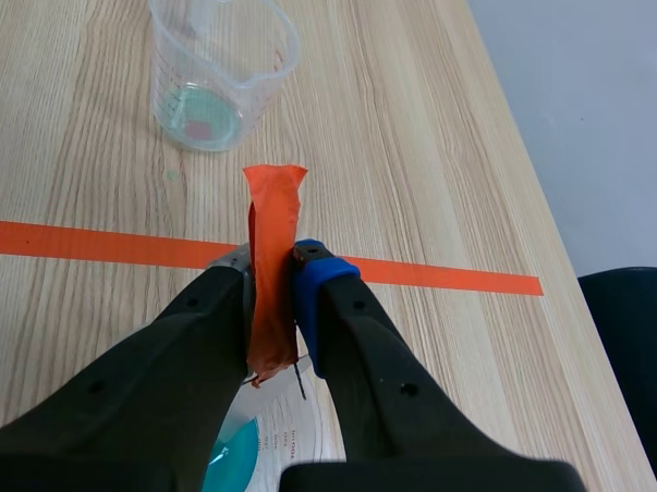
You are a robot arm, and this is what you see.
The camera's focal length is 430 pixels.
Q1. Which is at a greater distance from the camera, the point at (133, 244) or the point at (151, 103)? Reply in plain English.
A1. The point at (151, 103), I'd say.

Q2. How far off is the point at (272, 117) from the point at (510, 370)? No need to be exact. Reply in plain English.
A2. Approximately 29 centimeters.

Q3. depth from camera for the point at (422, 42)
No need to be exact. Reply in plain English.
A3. 53 centimeters or so.

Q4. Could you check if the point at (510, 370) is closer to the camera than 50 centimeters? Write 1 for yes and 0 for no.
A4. 1

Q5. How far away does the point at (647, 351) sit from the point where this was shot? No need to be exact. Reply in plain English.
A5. Somewhere near 42 centimeters.

